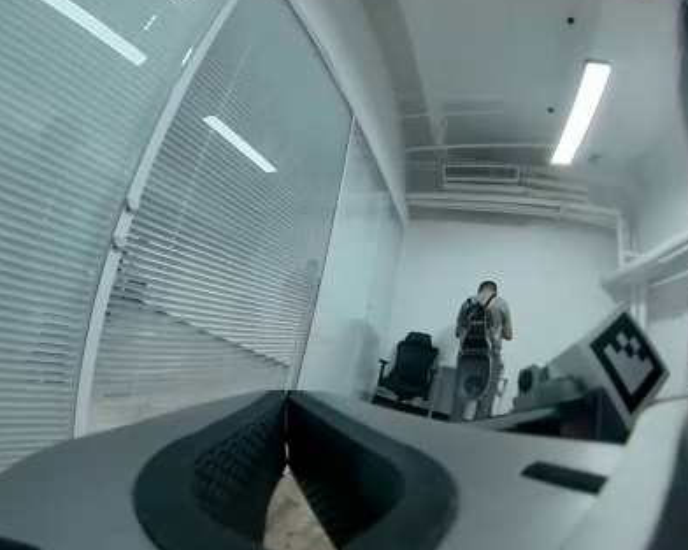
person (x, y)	(x=501, y=315)
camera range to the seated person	no seated person visible
